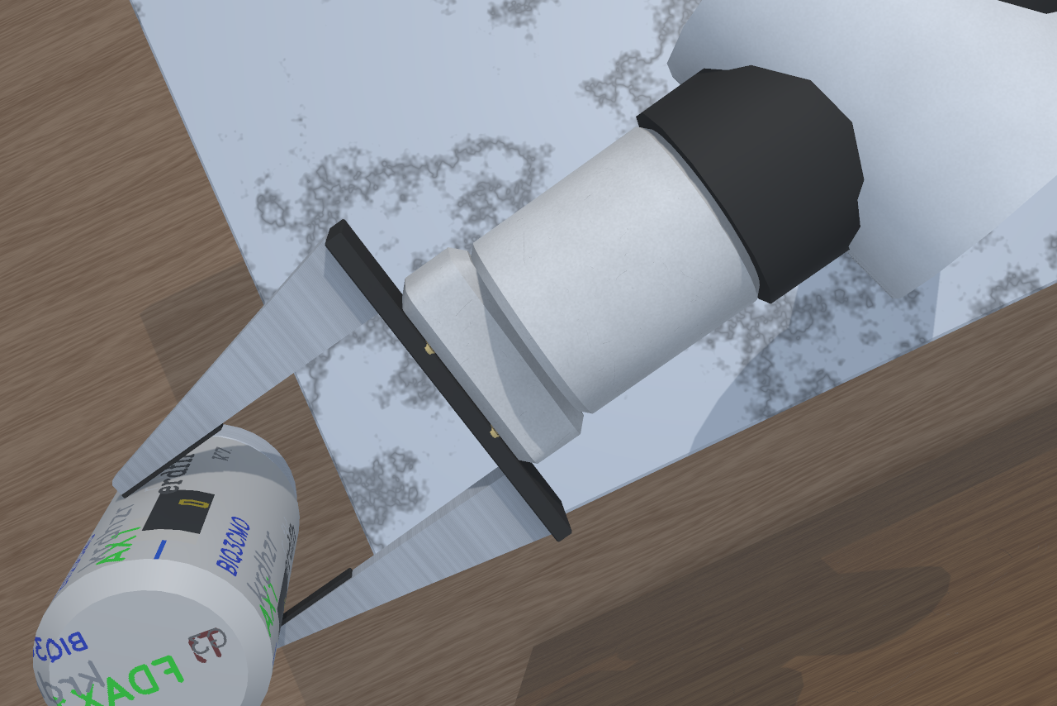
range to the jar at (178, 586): 27.5 centimetres.
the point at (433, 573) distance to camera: 34.2 centimetres.
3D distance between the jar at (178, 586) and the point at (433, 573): 9.1 centimetres.
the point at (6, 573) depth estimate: 132.0 centimetres.
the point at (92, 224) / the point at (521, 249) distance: 120.9 centimetres.
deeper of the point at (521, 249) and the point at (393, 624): The point at (393, 624).
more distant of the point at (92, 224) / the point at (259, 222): The point at (92, 224).
